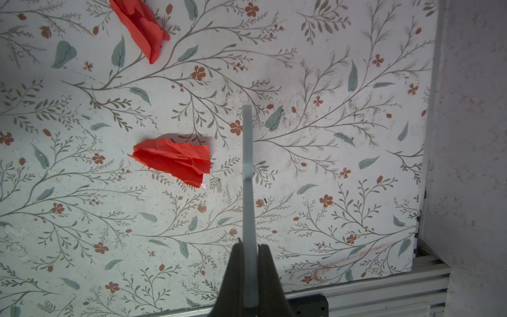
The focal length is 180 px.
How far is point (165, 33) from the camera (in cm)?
20.2
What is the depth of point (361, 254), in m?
0.283
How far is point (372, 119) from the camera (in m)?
0.239
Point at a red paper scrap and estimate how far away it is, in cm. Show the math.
Position in the image: (182, 160)
Edges: (141, 142), (210, 170)
Span in the image = sqrt((210 - 141)**2 + (170 - 142)**2) = 74 px
Actual span ~ 8.8 cm
Depth = focal length * actual span / span in the image = 180 * 8.8 / 74 = 21.4 cm
